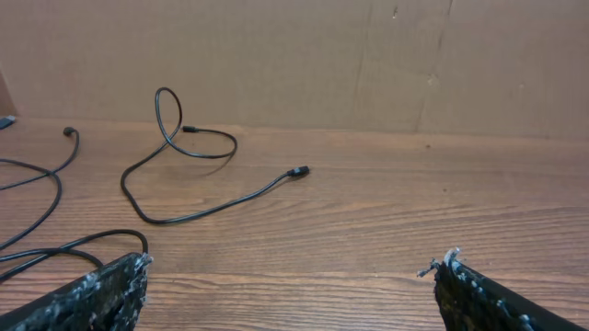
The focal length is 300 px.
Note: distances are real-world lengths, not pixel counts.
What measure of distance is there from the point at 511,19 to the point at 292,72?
41.6cm

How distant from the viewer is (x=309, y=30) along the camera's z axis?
0.540 m

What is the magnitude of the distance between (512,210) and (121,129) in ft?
2.184

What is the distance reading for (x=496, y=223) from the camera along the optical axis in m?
0.390

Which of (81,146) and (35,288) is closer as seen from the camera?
(35,288)

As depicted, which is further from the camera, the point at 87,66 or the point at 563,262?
the point at 87,66

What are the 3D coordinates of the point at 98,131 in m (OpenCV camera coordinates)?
(-0.366, -0.063, 0.550)

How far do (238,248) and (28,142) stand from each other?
44.2 centimetres

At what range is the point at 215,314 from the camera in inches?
10.13

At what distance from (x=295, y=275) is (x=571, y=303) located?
0.271 meters

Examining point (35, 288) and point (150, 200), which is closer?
point (35, 288)

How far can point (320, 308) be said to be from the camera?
269 millimetres

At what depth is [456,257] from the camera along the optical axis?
1.092 feet

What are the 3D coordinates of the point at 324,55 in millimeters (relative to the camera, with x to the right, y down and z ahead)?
(55, -208, 562)

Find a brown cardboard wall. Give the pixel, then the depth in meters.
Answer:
(368, 64), 0.574 meters

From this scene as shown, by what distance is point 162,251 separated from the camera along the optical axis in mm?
314

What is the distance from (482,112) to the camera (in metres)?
0.633

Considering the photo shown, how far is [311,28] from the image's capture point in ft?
1.766
